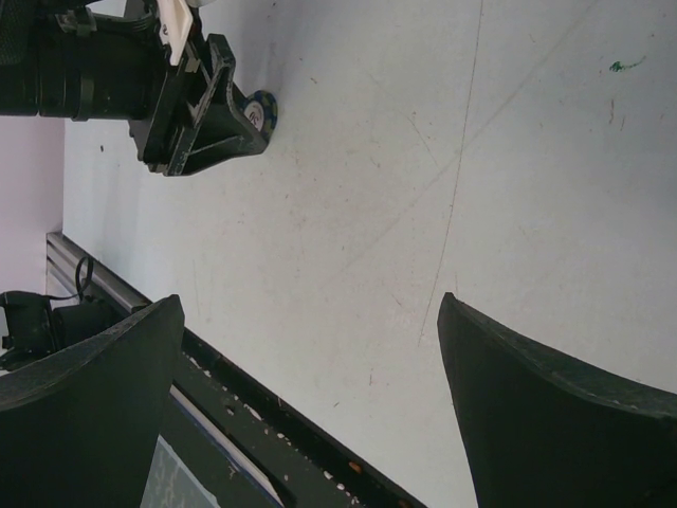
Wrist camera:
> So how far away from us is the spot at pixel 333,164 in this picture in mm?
310 mm
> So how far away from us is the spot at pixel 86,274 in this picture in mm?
632 mm
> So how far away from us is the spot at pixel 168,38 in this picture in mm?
237 mm
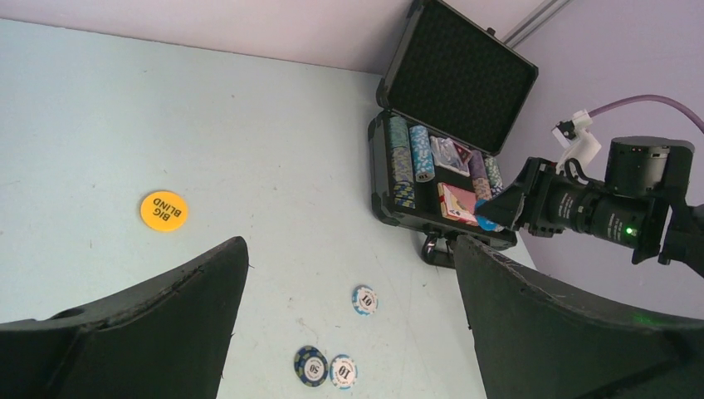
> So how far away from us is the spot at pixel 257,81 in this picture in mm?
586 mm
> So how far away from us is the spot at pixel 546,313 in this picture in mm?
78 mm
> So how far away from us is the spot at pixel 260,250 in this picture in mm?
467 mm
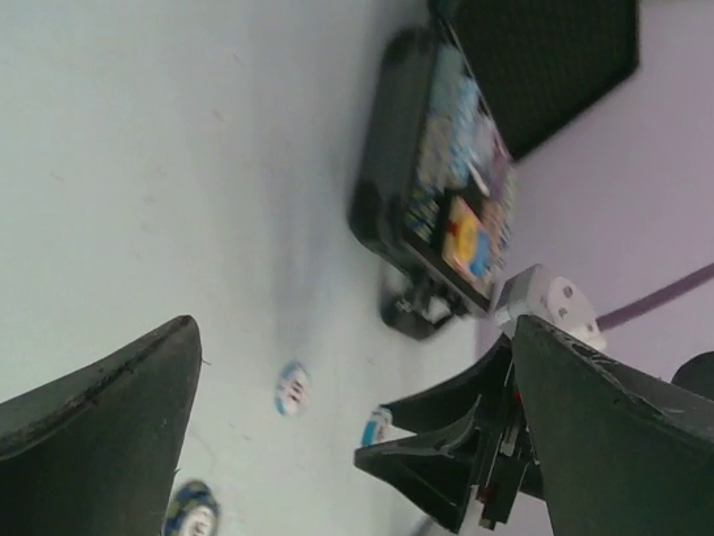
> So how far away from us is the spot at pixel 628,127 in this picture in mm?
789 mm
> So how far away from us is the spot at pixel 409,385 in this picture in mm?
648 mm
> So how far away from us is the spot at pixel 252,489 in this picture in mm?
395 mm
